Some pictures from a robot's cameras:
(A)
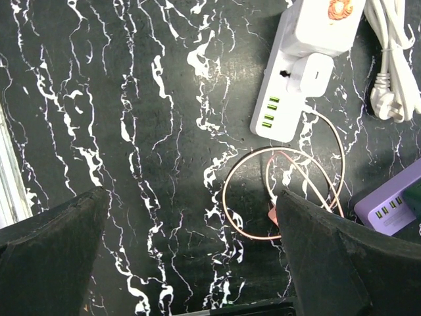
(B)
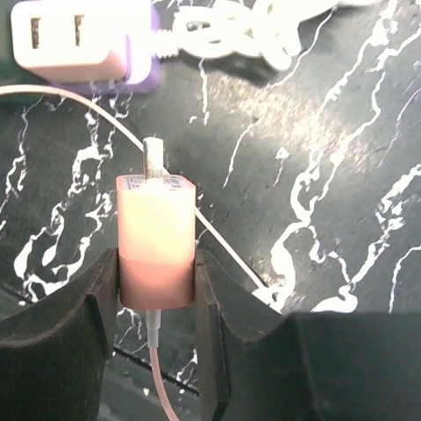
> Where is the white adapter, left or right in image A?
Right.
